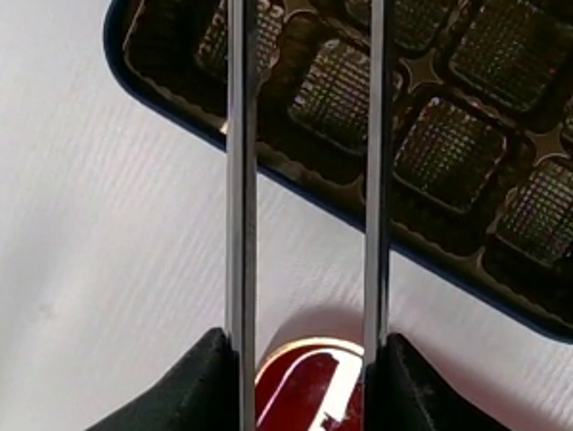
Checking: how far is the spot at pixel (x=307, y=265) from the spot at pixel (x=411, y=173), in centimetres? Answer: 5.4 cm
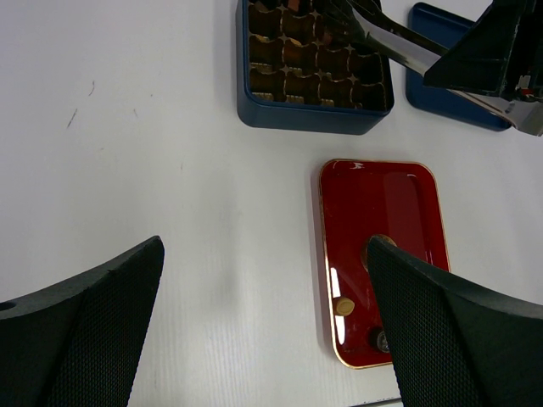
Checking: how far is the box seen at (x=310, y=119) from the spot at pixel (x=425, y=87), in centimetres? Answer: 21.7 cm
